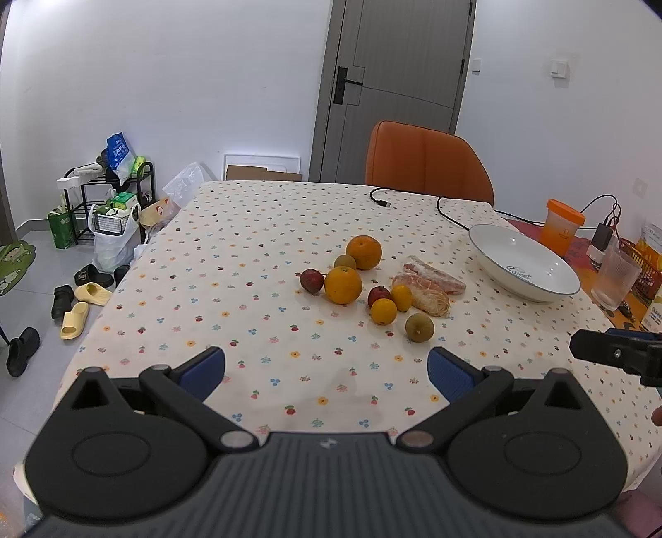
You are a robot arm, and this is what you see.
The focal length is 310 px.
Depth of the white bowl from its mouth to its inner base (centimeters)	3.3
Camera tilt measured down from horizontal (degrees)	32
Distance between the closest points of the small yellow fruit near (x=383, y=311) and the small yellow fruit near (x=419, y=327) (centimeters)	1.4
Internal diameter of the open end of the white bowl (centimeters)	19.1
